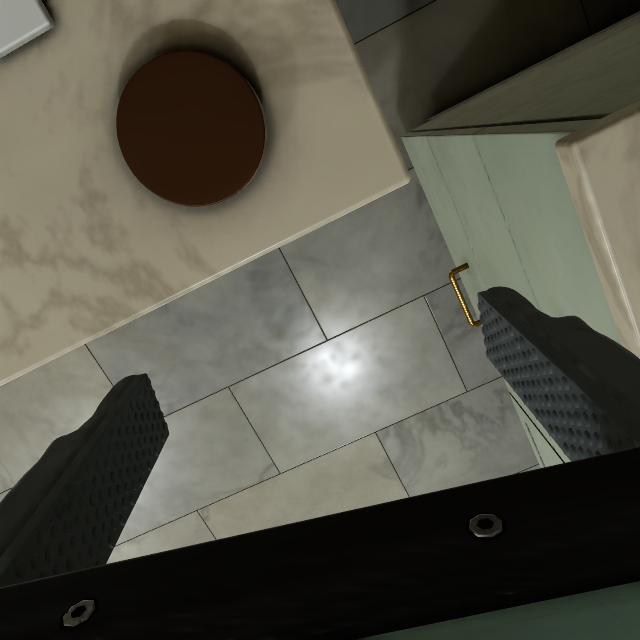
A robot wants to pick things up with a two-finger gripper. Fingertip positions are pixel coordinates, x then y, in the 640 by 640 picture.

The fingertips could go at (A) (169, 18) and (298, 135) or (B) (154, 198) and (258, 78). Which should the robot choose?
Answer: B

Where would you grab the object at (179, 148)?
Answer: [[195, 43], [196, 212]]

